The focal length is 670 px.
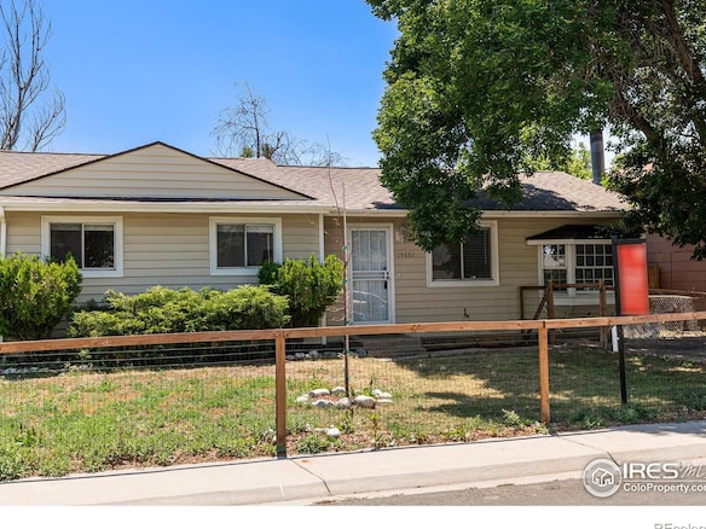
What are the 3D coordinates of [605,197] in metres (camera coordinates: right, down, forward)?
(6.60, -1.76, 17.67)

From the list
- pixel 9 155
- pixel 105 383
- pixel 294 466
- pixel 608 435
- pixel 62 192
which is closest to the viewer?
pixel 294 466

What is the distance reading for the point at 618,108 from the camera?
12.8 meters

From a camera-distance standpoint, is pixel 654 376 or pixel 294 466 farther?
pixel 654 376

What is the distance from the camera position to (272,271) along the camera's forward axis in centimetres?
1303

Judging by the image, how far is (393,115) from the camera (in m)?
12.8

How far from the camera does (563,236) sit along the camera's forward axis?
15.4 metres

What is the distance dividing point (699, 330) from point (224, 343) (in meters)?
9.46

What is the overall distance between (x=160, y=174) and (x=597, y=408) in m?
9.12

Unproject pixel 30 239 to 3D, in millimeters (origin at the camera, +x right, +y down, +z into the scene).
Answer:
(-5865, -451, 12152)

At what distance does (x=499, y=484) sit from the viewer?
5.74m

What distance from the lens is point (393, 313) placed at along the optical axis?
14.6 meters

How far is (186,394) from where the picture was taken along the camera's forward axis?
868cm

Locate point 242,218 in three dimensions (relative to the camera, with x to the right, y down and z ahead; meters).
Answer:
(-2.22, -0.93, 13.44)

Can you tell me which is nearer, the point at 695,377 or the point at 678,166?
the point at 695,377

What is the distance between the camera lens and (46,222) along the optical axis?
40.2 ft

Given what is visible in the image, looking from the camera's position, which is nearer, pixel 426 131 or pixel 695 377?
pixel 695 377

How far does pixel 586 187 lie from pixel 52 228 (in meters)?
13.6

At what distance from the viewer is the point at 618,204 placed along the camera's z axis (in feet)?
55.8

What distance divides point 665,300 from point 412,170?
5.67 metres

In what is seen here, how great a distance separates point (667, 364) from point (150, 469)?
9193mm

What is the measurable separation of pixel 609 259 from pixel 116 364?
445 inches

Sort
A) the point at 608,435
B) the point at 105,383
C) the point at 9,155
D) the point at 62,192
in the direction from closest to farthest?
the point at 608,435 → the point at 105,383 → the point at 62,192 → the point at 9,155
